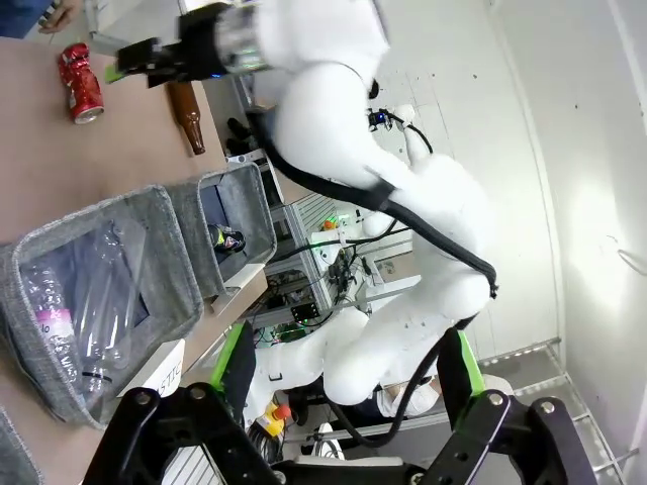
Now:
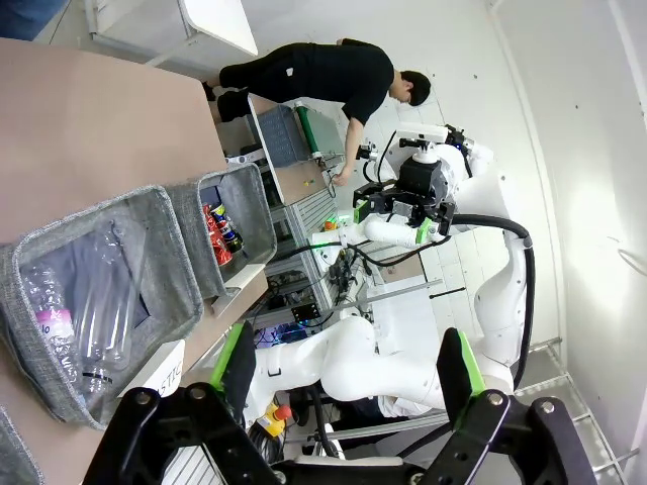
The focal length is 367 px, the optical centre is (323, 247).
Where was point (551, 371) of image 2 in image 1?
[550, 371]
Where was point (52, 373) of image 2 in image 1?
[51, 372]
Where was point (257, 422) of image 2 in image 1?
[256, 422]
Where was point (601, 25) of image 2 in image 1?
[600, 26]
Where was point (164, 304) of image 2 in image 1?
[163, 304]
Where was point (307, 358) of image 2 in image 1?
[307, 357]
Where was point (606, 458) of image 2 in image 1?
[605, 458]
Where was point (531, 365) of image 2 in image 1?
[529, 365]
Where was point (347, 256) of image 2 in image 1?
[346, 255]
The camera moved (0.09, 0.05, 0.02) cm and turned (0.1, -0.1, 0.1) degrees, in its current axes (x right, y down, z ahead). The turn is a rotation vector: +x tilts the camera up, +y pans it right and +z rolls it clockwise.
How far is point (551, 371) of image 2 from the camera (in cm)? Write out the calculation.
Same point in image 1: (550, 371)
Lens distortion: too large to triangulate
Depth ≈ 319.4 cm
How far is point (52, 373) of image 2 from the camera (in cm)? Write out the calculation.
Same point in image 1: (51, 372)
Lens distortion: too large to triangulate
Depth ≈ 27.8 cm
